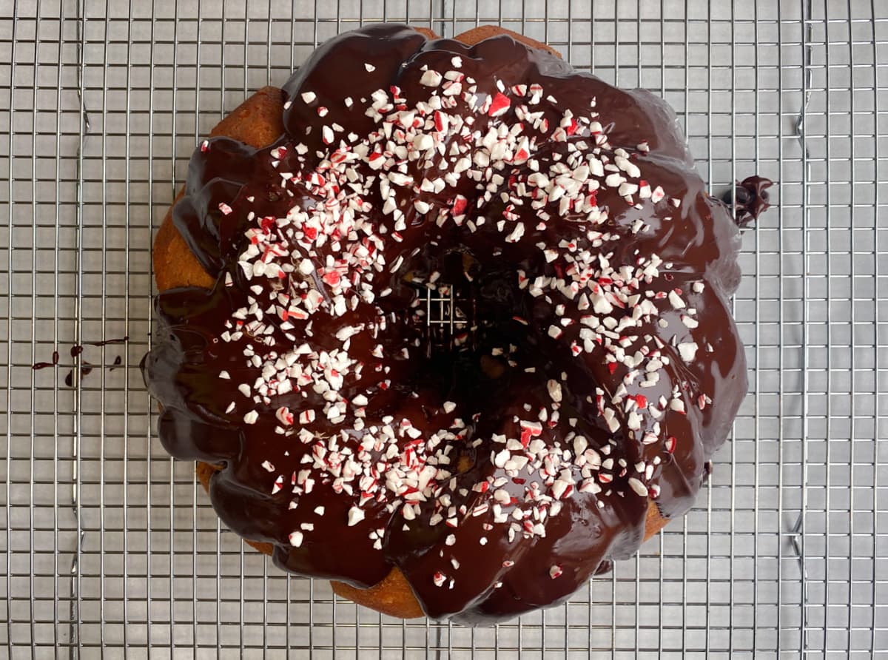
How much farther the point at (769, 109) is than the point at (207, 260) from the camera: 4.1 inches.
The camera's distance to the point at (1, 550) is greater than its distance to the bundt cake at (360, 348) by 4.2 inches.
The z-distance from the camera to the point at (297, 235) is 15.9 inches.
